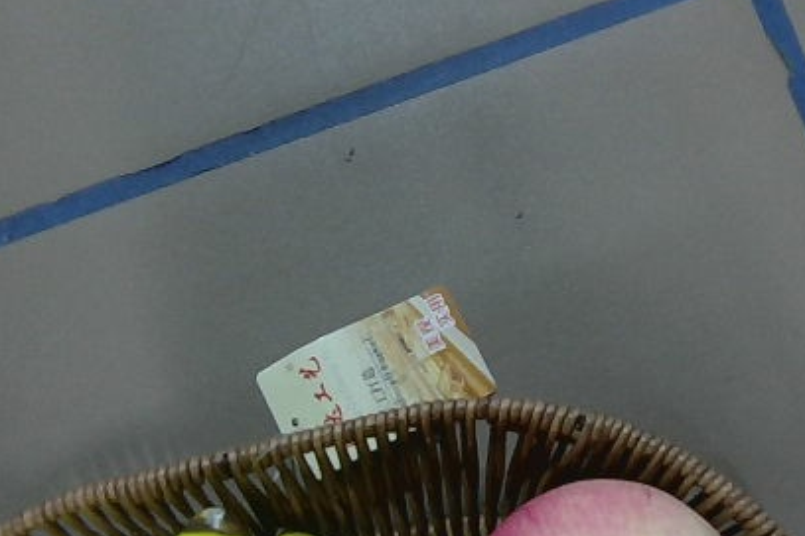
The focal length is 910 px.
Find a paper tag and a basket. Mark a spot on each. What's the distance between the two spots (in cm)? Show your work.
Paper tag: at (409, 355), depth ≈ 31.2 cm
Basket: at (409, 485), depth ≈ 28.8 cm
Offset in the image plane ≈ 4.1 cm
Depth offset = 31.2 − 28.8 = 2.4 cm
Straight-line distance = √(offset in the image plane² + depth offset²) = √(4.1² + 2.4²) = 4.8 cm
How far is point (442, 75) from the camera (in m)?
0.331
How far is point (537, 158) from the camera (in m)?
0.325
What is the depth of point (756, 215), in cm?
31.7
